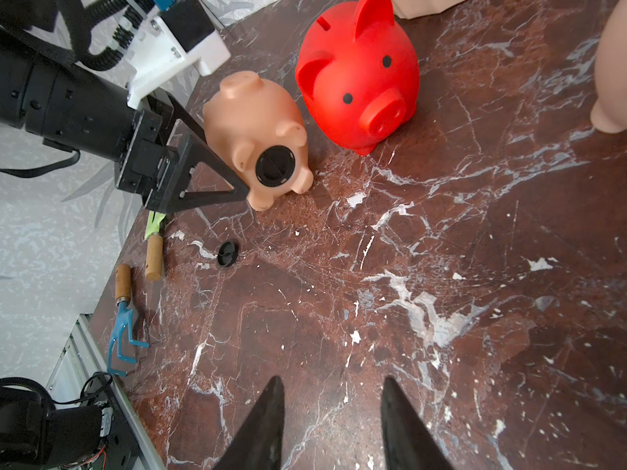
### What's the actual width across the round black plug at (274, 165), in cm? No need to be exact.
4

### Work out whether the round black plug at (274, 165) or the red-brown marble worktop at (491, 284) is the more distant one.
round black plug

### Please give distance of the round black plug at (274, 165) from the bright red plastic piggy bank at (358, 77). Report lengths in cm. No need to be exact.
12

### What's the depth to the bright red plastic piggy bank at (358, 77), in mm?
198

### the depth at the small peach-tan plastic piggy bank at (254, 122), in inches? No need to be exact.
10

